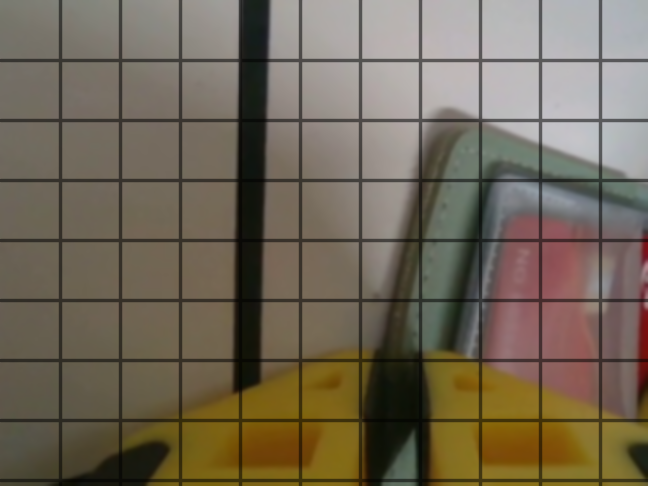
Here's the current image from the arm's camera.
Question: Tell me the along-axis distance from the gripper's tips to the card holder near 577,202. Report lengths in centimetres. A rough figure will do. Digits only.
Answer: 3

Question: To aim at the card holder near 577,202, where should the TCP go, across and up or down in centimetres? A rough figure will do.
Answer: 3 right, 2 up

